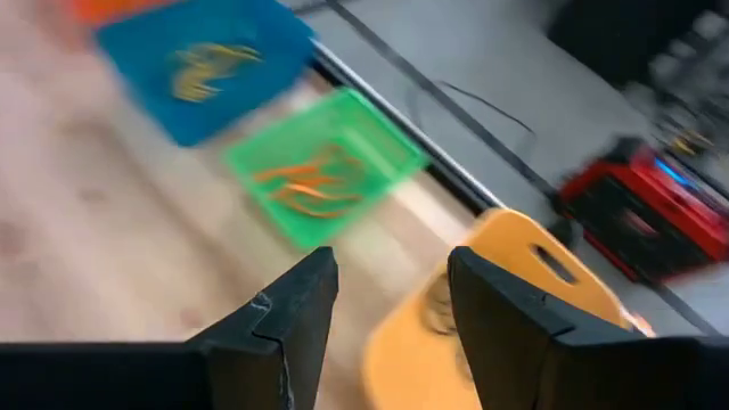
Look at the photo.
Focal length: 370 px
Would point [231, 48] be farther from the viewpoint than point [105, 148]?
(A) Yes
(B) No
Answer: A
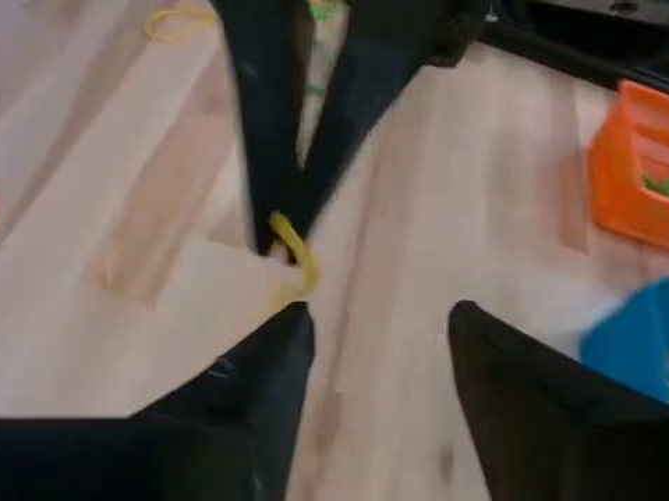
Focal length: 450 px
Would point [135, 67] be farther from the viewpoint than point [109, 320]?
(A) Yes
(B) No
Answer: A
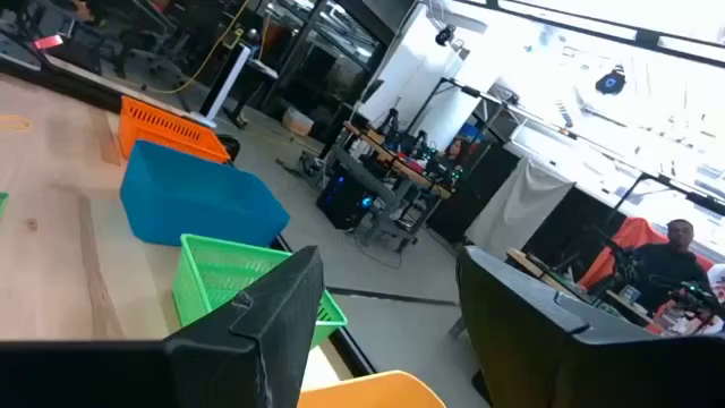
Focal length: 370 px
Would point [61, 214] be farther from the viewpoint than point [545, 136]?
(A) No
(B) Yes
Answer: A
